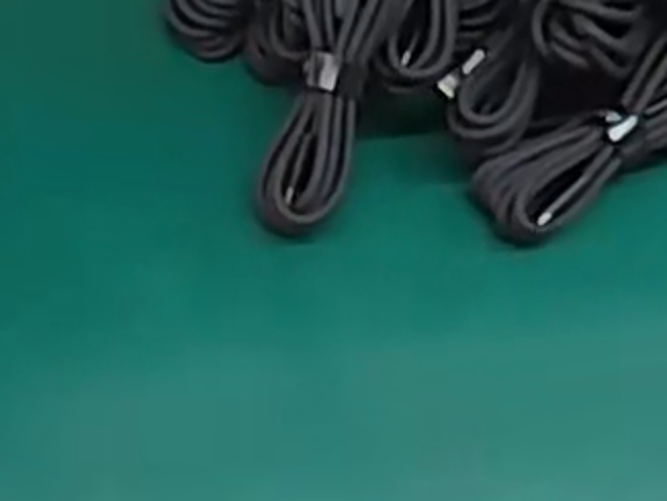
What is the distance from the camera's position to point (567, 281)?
0.46m

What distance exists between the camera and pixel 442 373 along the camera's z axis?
440 millimetres

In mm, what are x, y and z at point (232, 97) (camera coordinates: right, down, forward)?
(-40, -60, 499)

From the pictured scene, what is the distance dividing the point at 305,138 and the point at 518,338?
10.1cm

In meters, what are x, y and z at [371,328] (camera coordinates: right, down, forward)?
(0.013, 0.027, 0.450)

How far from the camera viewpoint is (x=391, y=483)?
0.42 meters

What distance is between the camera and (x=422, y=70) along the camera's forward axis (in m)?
0.46

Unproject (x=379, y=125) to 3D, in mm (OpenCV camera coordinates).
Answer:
(18, -50, 508)

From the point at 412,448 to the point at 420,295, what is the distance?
0.189 feet

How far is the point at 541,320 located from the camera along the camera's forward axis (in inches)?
17.79

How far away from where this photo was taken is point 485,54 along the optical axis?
1.524ft

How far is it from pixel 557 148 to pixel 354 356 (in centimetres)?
10.6

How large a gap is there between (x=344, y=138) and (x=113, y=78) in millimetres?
108

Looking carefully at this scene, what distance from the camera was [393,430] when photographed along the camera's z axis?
1.407 feet

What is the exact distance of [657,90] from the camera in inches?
18.75

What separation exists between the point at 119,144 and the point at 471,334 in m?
0.15

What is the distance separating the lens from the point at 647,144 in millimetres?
467
